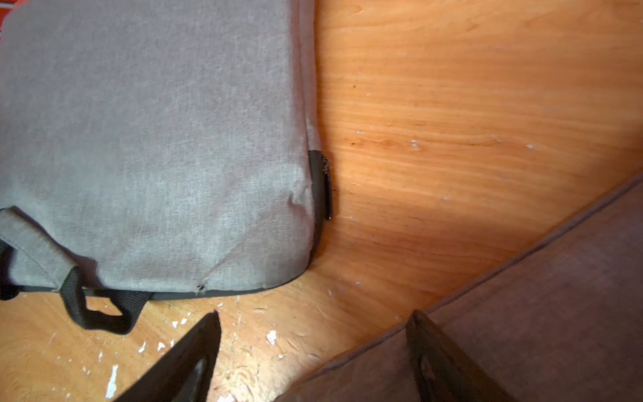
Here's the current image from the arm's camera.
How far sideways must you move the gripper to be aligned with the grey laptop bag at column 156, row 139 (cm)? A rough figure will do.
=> left by 11cm
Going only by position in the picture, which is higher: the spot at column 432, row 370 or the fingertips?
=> the fingertips
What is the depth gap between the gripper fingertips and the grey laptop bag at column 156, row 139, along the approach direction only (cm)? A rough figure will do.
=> 8cm
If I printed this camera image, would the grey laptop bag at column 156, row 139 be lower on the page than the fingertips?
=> no
